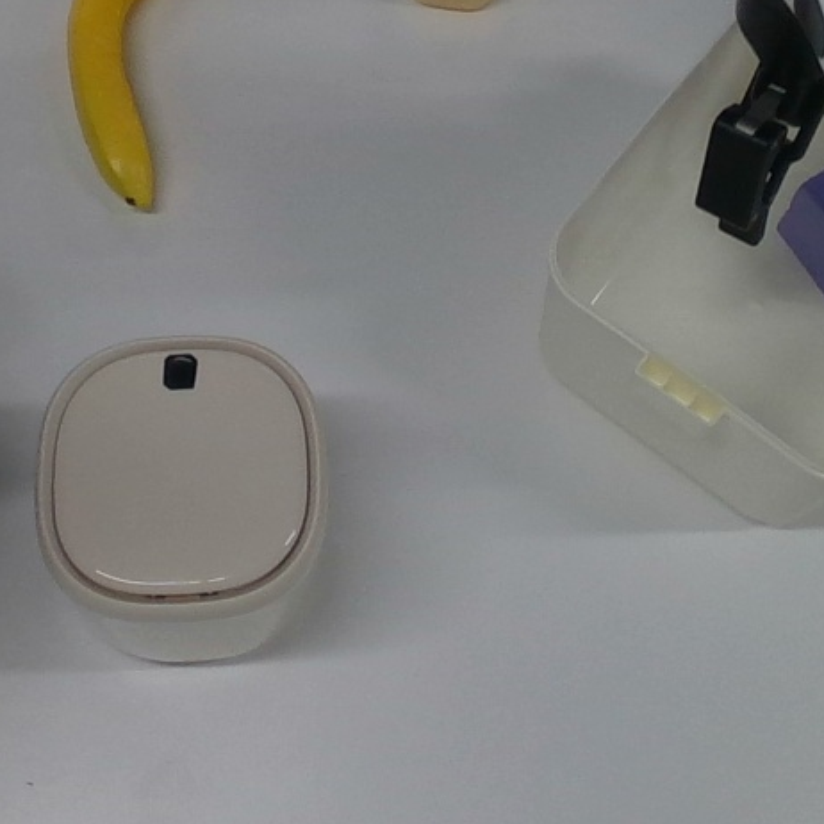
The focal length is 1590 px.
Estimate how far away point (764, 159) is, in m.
0.695
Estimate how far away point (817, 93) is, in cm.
71.6
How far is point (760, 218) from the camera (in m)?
0.761
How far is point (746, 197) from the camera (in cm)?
71.5
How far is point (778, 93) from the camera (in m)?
0.705
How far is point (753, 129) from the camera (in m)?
0.692
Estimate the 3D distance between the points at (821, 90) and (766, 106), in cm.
3.3
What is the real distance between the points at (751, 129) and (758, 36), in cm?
4.0
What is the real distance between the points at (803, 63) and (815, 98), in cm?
3.9
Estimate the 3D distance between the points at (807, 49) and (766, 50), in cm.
2.1
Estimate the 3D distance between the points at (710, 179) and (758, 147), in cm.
3.7
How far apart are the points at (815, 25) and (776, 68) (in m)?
0.081
